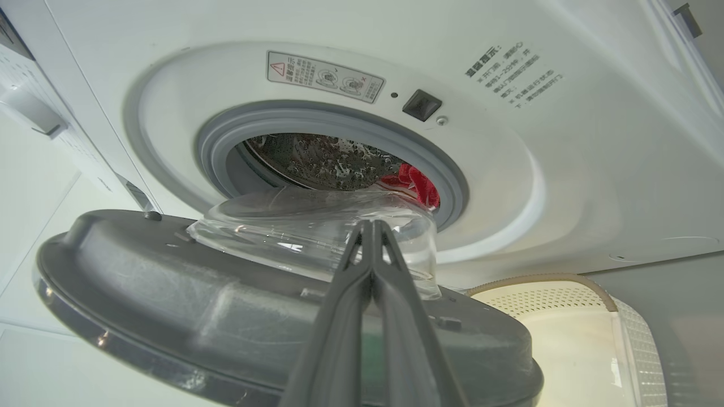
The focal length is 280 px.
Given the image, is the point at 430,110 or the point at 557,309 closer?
the point at 430,110

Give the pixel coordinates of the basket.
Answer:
(565, 280)

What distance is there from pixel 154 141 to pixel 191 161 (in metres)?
0.04

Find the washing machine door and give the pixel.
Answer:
(141,294)

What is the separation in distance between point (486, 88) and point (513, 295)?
0.35m

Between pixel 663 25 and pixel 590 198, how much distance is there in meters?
0.13

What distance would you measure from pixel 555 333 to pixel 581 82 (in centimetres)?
41.1

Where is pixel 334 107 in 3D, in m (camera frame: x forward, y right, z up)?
(0.215, -0.022, 0.091)

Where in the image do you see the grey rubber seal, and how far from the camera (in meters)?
(226, 136), 0.261 meters

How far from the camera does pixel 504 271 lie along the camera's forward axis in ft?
1.29

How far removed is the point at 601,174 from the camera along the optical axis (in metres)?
0.18

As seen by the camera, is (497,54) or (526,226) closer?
(497,54)

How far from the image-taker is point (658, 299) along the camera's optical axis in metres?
0.33

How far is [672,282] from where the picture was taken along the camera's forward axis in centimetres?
29.5

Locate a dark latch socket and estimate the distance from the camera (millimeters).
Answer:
[421, 104], 189 millimeters

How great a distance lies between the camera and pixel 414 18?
13.3cm

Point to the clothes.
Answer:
[416, 182]

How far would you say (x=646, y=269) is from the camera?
0.29 m

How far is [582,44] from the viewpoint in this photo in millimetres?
120

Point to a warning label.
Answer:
[326, 76]

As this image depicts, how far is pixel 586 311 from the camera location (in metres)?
0.36

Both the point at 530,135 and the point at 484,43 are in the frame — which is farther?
the point at 530,135

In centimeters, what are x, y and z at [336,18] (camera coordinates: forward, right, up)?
(14.6, -1.4, 11.0)
